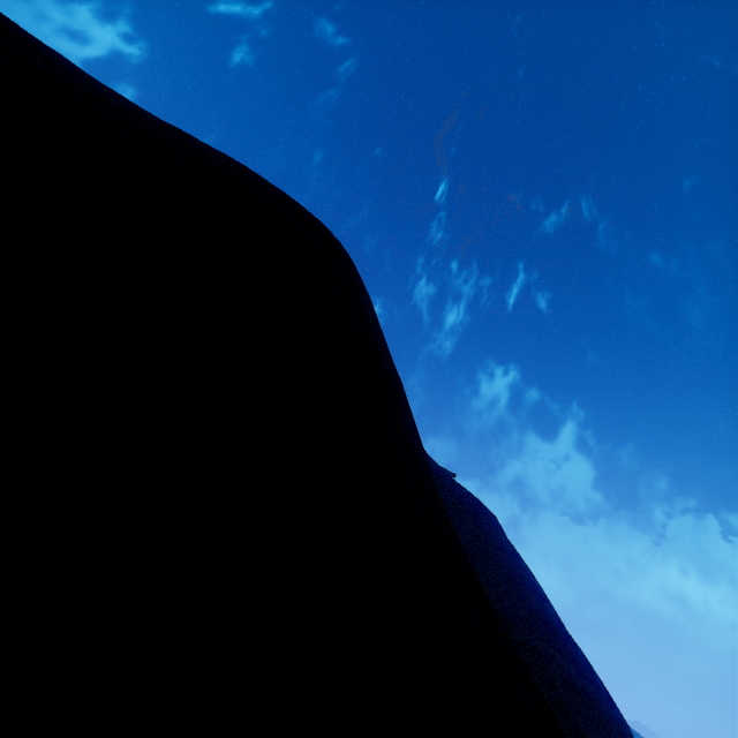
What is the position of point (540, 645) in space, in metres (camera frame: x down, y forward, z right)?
(10.47, 13.99, 6.49)

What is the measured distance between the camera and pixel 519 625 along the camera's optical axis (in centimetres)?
1526

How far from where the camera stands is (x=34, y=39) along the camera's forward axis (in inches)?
79.7

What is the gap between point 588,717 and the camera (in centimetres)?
1227

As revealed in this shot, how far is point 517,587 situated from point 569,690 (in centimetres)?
492

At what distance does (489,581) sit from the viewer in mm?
16656

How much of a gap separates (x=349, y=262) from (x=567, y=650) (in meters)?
19.6

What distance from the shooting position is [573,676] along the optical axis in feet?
43.5

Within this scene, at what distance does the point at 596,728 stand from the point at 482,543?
23.5ft

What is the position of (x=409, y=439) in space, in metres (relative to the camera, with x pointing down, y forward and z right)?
(0.42, 2.19, 0.24)

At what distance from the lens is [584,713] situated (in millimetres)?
12297

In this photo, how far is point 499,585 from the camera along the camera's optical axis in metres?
16.8

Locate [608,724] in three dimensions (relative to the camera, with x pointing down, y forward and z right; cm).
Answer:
(1231, 1277, 828)

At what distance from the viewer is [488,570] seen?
17188 millimetres

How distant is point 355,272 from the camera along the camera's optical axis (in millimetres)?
3023
